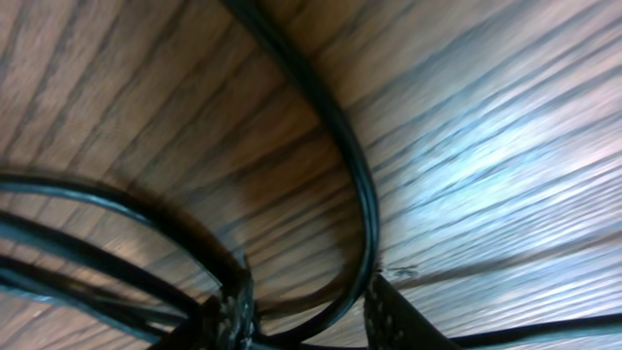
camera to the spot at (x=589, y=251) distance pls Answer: 0.083 meters
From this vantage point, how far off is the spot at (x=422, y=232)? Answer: 0.083 meters
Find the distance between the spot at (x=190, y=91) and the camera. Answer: 0.065 meters
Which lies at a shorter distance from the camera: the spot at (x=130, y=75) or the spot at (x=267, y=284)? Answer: the spot at (x=130, y=75)
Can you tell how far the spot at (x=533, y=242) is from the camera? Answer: 0.083 meters
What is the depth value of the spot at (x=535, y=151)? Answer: 0.068 meters
